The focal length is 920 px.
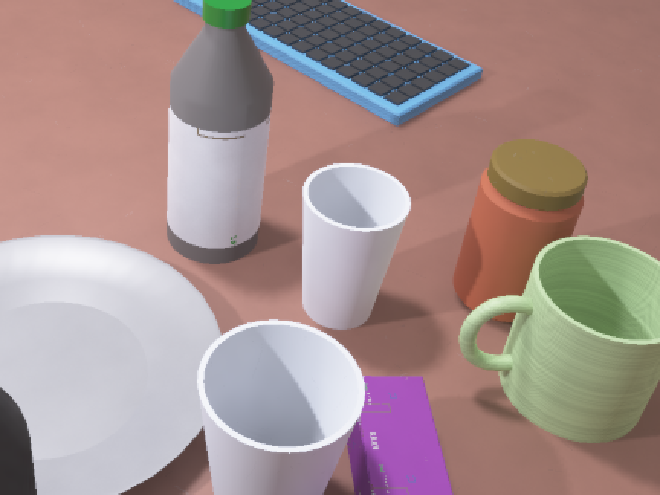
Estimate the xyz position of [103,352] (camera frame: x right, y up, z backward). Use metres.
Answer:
(-0.142, -0.066, -0.575)

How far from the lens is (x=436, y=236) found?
0.709m

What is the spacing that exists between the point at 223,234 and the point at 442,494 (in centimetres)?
23.6

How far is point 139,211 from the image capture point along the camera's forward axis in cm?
68.6

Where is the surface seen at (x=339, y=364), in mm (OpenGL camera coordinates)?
(5, -60, -486)

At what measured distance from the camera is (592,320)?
629 millimetres

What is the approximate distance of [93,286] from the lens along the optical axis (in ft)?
1.997

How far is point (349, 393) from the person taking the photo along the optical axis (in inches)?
18.89

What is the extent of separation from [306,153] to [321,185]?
0.175 meters

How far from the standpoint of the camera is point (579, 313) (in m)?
0.630

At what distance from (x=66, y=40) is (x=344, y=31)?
27.2cm

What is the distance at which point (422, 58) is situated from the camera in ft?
2.879

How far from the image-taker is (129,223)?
2.211 ft

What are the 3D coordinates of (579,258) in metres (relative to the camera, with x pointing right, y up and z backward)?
(0.156, -0.006, -0.598)

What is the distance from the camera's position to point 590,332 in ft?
1.726
